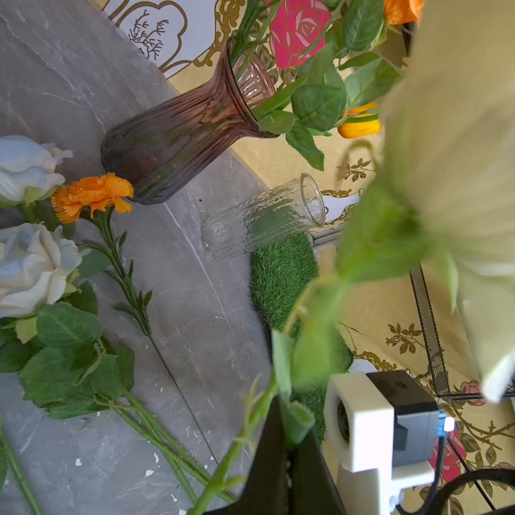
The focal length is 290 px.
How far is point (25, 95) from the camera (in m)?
0.307
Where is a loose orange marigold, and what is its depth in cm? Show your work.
Location: (92, 196)
Edges: (88, 177), (94, 210)
Span in the image = sqrt((94 - 88)^2 + (210 - 177)^2) = 34 px
Actual span ≈ 3.3 cm
Depth = focal length * actual span / span in the image = 290 * 3.3 / 34 = 28.1 cm
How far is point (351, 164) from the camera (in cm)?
71.8
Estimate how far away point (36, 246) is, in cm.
19.6
